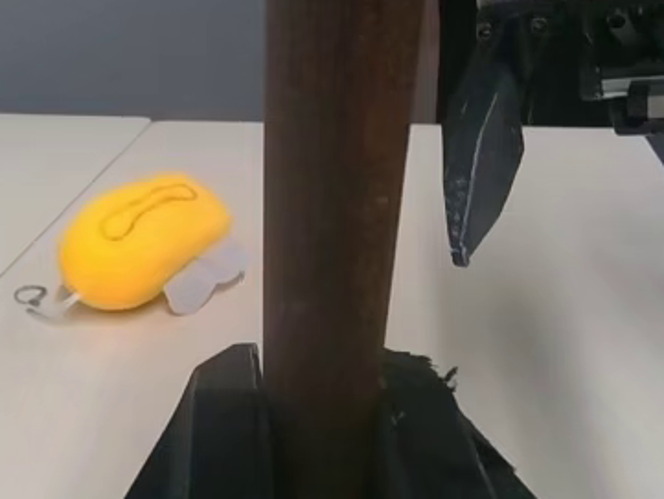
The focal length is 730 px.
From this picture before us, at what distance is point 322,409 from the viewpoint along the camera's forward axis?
74mm

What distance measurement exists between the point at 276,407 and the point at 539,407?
0.906ft

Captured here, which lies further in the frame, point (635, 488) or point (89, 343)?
point (89, 343)

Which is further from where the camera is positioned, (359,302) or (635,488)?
(635,488)

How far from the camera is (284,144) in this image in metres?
0.07

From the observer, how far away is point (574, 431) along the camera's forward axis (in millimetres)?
316

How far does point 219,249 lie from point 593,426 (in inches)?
8.57

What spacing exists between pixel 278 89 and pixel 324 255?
0.01 m

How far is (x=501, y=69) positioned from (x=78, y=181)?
42.6cm

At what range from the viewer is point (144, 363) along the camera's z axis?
1.147 ft

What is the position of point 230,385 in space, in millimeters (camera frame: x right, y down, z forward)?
(-12, 16, 82)

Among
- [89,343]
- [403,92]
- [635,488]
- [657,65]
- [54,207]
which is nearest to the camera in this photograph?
[403,92]

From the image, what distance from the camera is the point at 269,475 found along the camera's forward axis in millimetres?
68

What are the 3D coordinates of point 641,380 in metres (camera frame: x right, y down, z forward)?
(0.139, 0.060, 0.346)

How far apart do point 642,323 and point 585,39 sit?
223 millimetres

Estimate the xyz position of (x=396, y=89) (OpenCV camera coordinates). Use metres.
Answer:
(0.005, -0.014, 0.065)

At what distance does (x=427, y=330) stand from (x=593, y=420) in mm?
89

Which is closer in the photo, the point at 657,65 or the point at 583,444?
the point at 657,65

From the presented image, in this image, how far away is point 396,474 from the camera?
0.07 m

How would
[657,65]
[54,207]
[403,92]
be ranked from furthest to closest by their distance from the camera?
1. [54,207]
2. [657,65]
3. [403,92]

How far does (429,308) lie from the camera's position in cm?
39.1

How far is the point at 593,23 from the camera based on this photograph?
199 millimetres

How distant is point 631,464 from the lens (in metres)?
0.30
